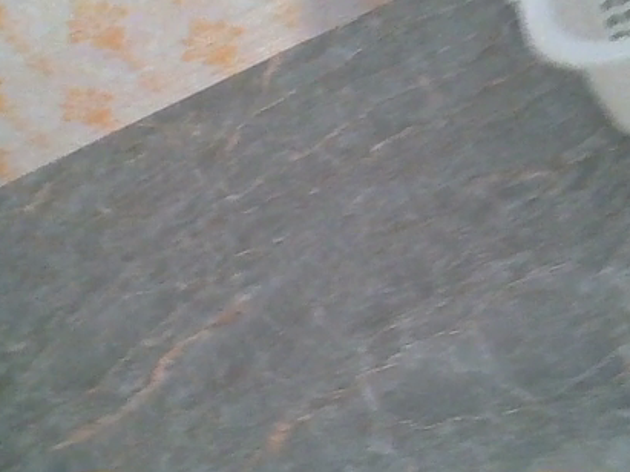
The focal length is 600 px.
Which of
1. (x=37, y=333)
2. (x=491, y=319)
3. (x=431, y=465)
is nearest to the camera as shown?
(x=431, y=465)

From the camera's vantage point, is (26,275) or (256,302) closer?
(256,302)

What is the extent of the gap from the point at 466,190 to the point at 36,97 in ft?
1.36

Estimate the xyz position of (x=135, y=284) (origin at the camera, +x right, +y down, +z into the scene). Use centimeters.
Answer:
(-14.2, 3.9, 47.5)

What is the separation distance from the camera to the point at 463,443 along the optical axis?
0.30 meters

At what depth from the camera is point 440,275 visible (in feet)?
1.16

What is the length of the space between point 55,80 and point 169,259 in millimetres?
217

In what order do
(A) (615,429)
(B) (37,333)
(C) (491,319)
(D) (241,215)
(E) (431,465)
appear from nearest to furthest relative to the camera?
(A) (615,429), (E) (431,465), (C) (491,319), (D) (241,215), (B) (37,333)

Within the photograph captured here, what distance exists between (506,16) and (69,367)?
0.42 metres

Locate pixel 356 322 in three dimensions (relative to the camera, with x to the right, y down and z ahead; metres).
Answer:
(0.025, 0.053, 0.365)

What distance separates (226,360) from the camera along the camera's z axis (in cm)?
39.6

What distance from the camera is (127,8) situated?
19.76 inches

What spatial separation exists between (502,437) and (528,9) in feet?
0.68

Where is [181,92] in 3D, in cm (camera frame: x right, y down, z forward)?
(-12.5, -13.4, 57.3)

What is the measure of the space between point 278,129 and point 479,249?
209mm

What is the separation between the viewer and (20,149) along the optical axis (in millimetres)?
619

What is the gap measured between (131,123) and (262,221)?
0.758 ft

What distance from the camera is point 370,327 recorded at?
35.9 cm

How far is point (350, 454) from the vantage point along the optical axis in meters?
0.32

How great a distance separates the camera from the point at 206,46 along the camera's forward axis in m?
0.54

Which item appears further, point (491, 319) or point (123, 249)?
point (123, 249)

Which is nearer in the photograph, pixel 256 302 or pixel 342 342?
pixel 342 342

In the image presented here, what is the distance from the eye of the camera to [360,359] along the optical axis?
0.35 meters
